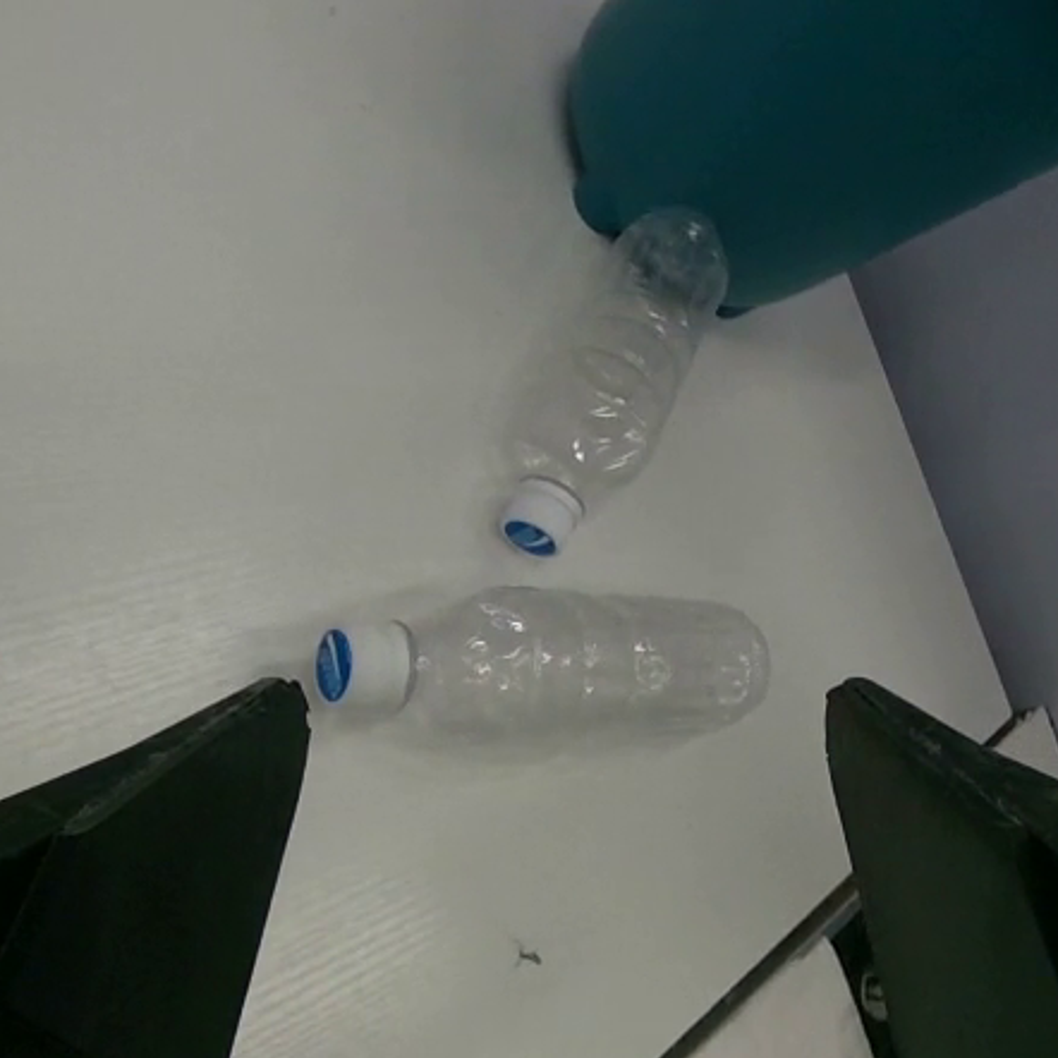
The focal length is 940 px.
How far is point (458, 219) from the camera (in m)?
0.457
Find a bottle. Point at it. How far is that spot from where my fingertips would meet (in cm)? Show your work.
Where the fingertips would meet: at (565, 690), depth ≈ 14.9 cm
Bottle: at (604, 396), depth ≈ 42.4 cm
Ahead = object depth − fingertip depth = 42.4 − 14.9 = 27.5 cm
Right of the fingertips ≈ 0.7 cm
Down from the fingertips ≈ -10.3 cm
Straight-line distance = √(ahead² + right² + down²) = √(27.5² + 0.7² + (-10.3)²) = 29.4 cm
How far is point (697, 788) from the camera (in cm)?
47.2
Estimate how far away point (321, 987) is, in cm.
31.2
